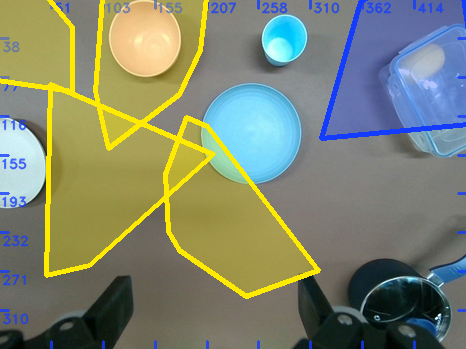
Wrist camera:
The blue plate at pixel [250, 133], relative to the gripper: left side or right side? right
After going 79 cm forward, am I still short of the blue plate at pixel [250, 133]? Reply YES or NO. NO
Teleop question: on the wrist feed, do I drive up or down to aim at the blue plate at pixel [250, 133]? up
